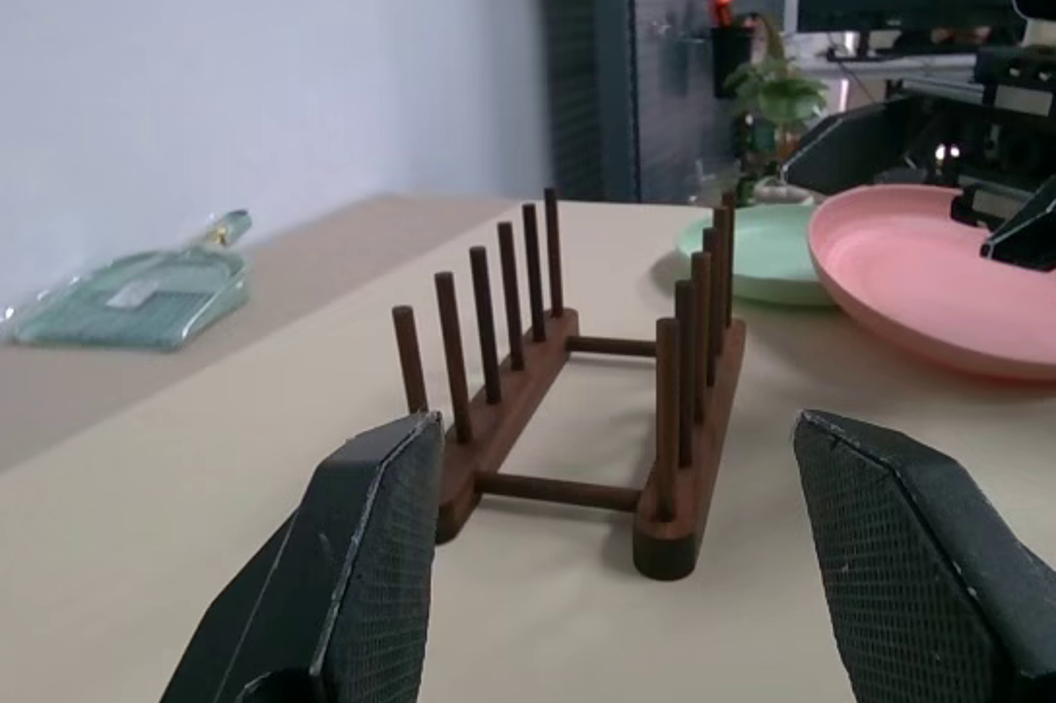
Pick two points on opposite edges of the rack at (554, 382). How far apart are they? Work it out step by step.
Actual span ≈ 13.7 cm
Endpoints: (449, 379), (735, 388)
Span in the image = √((735 - 449)² + (388 - 379)²) = 286 px
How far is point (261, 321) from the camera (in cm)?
56.0
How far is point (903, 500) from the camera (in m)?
0.074
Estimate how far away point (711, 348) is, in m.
0.364
